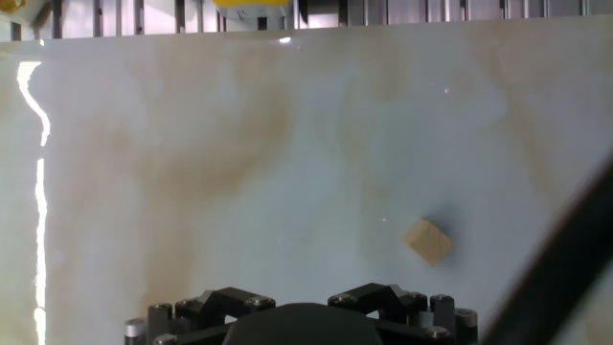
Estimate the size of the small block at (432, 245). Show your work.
True span ≈ 3.8 cm
Endpoints: (413, 228), (444, 256)
Span in the image = √((444 − 413)² + (256 − 228)²) = 42 px
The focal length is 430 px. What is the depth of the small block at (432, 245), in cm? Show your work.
Depth = focal length × true span / span in the image = 430 × 3.8 / 42 = 38.9 cm
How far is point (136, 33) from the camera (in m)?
0.423
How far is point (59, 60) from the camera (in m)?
0.419
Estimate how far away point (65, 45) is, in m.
0.419
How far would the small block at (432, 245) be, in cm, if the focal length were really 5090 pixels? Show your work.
Depth = focal length × true span / span in the image = 5090 × 3.8 / 42 = 460.5 cm
